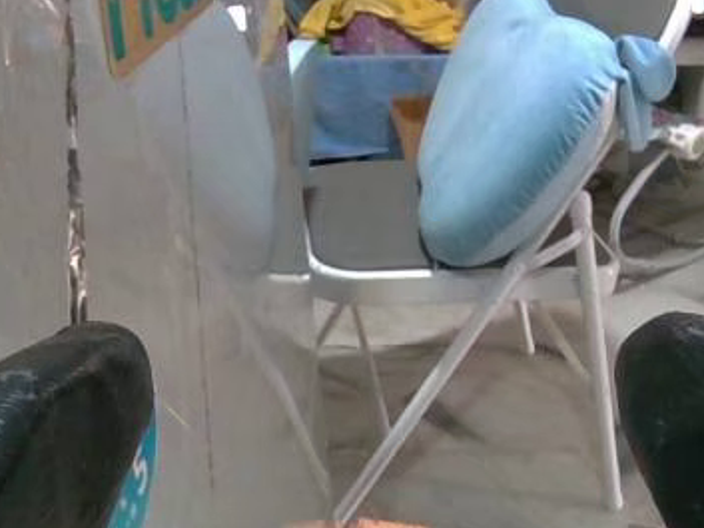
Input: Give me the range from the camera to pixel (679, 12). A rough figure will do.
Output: 84 cm
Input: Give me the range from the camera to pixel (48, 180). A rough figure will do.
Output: 17 cm
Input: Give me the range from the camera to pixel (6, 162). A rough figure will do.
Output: 15 cm
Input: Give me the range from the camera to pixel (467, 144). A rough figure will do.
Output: 96 cm
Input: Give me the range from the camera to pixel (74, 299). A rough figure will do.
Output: 17 cm
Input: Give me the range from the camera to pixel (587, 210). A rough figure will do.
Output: 91 cm
